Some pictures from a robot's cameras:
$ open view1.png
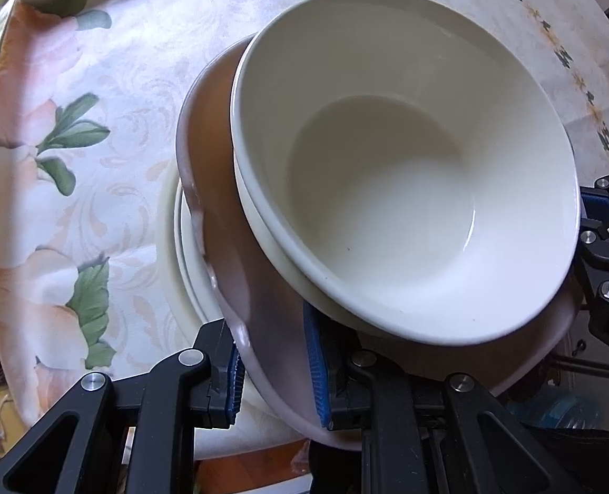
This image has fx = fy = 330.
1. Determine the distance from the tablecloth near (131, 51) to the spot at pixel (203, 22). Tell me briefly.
5.8 centimeters or so.
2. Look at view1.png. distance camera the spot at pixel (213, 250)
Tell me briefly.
Roughly 8.5 centimeters.
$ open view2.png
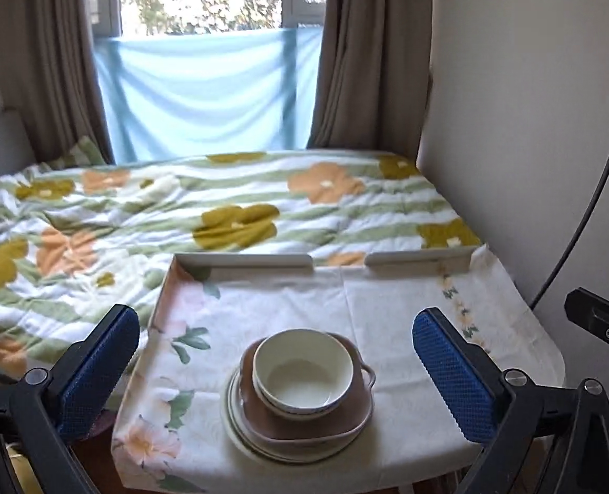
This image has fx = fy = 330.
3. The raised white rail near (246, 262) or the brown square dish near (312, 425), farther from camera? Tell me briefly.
The raised white rail, I'd say.
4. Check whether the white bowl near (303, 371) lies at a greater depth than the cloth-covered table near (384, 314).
Nope
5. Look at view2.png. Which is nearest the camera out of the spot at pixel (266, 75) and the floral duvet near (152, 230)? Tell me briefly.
The floral duvet near (152, 230) is nearer the lens.
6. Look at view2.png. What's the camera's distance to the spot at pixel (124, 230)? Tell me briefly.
Depth: 99.7 centimeters.
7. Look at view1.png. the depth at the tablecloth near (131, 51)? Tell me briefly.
Looks like 17.8 centimeters.
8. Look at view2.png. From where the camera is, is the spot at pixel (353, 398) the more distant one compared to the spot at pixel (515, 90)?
Nope
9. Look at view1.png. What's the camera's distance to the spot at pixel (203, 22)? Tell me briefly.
That's 18.5 centimeters.
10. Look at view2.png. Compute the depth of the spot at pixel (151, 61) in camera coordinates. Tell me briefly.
I'd estimate 124.9 centimeters.
